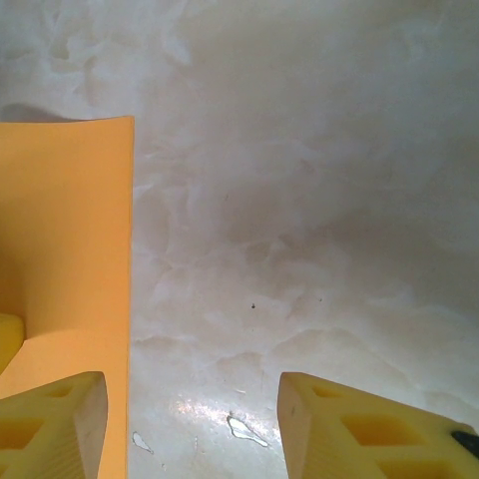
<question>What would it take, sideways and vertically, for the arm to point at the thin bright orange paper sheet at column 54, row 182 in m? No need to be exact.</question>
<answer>0.07 m left, then 0.02 m up</answer>
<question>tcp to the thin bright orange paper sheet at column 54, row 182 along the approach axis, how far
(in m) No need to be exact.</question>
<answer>Approx. 0.12 m</answer>
